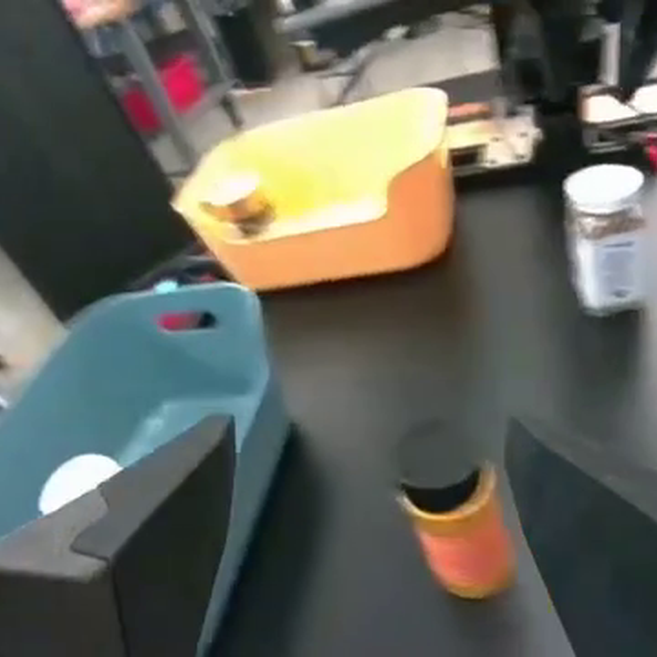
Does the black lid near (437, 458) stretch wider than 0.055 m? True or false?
False

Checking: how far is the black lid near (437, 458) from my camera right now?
Close to 28.5 cm.

